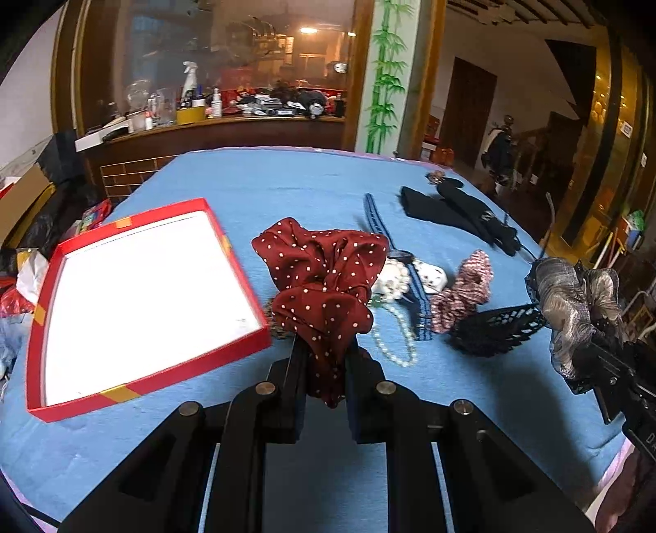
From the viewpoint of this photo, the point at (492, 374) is 0.197 m away.
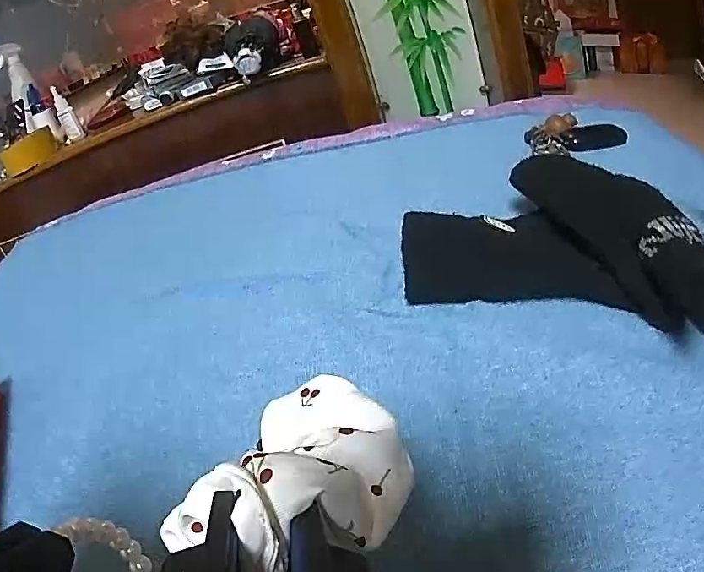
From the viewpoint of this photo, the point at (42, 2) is 0.793 m away.
